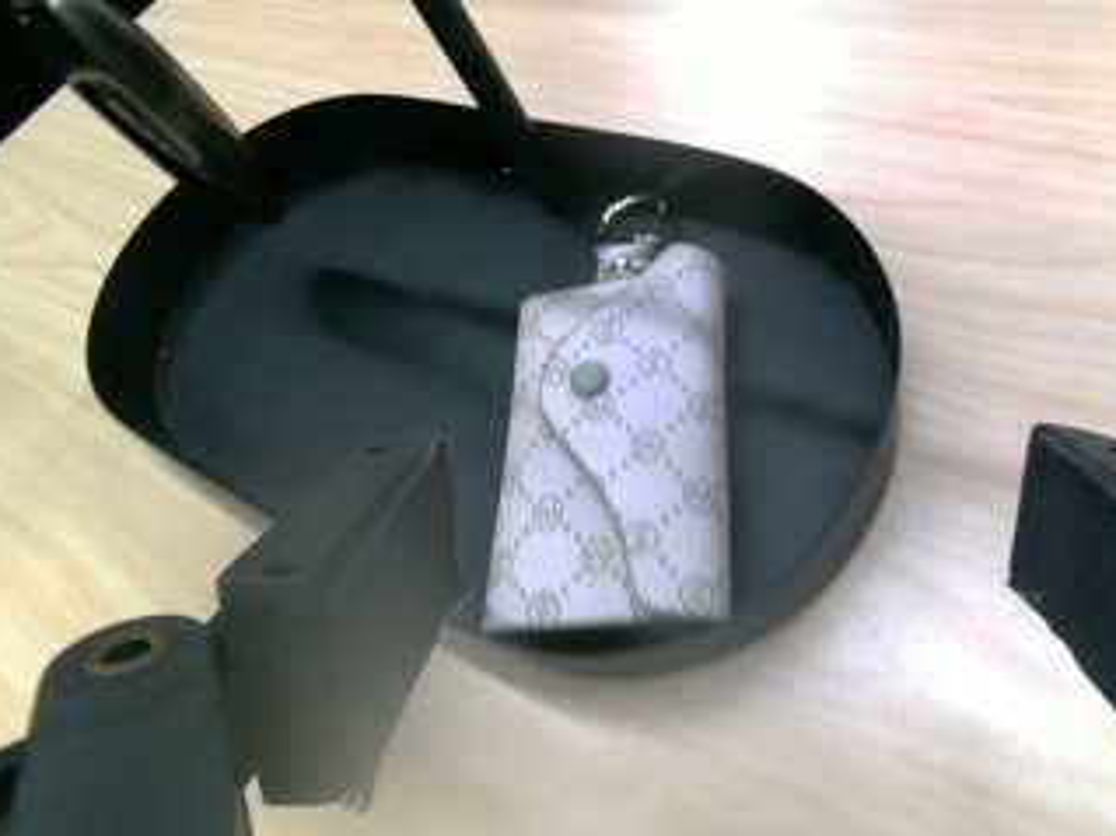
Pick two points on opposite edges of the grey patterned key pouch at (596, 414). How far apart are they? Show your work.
Actual span ≈ 5.8 cm
Opposite edges: (512, 414), (722, 414)
Apparent span = 722 − 512 = 210 px
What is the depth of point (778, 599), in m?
0.17
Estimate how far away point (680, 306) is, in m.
0.21
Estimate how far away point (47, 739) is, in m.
0.05
